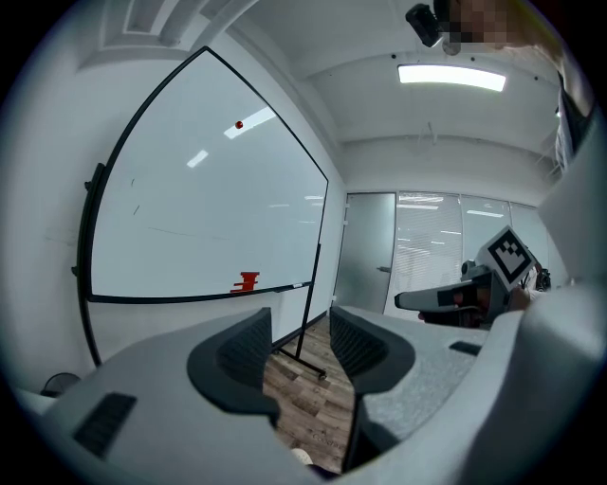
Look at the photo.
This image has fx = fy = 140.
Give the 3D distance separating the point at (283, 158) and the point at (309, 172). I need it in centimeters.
roughly 28 centimeters
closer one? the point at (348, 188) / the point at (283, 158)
The point at (283, 158), I think.
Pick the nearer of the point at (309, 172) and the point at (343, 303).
The point at (309, 172) is closer.
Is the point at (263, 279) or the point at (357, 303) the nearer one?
The point at (263, 279) is nearer.
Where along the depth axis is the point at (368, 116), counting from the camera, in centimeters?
Close to 185 centimeters.
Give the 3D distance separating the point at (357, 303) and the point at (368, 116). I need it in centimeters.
Around 323 centimeters, point to point.
